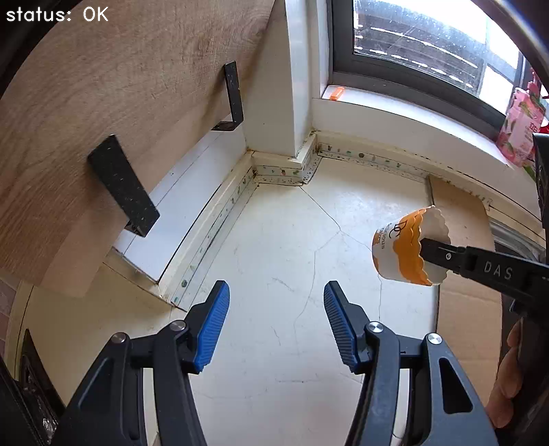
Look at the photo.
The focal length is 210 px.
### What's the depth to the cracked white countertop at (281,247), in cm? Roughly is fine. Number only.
27

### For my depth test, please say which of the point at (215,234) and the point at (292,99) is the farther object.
point at (215,234)

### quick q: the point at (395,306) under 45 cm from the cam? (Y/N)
Y

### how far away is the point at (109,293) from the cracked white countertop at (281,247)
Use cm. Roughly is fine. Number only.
28

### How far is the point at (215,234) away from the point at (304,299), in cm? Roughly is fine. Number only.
15

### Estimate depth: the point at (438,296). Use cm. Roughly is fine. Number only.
20

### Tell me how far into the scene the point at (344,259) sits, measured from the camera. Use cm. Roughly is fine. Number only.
25

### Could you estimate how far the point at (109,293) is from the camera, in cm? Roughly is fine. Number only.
25

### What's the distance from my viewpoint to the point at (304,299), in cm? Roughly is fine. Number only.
23

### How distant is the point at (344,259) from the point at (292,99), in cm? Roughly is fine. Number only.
21

